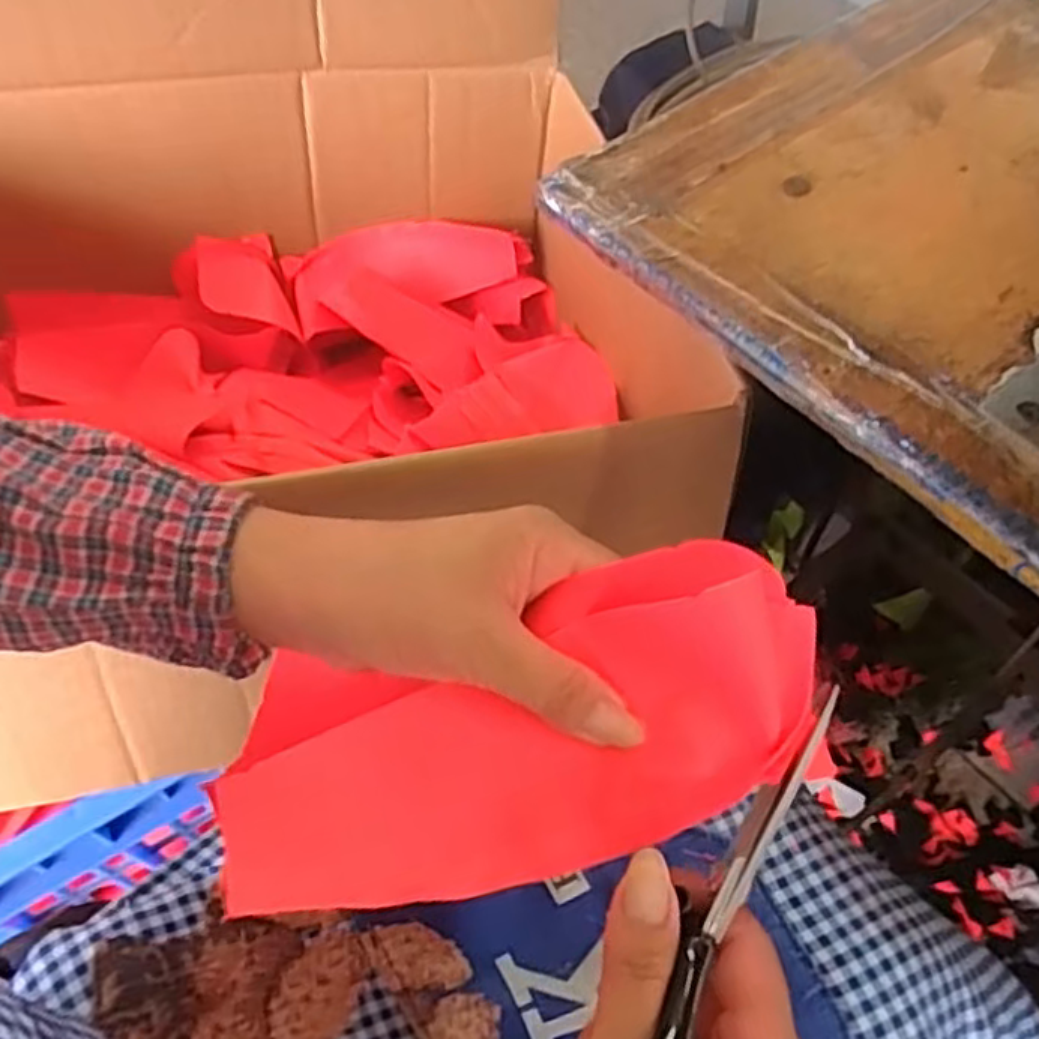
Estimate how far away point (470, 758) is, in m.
0.280
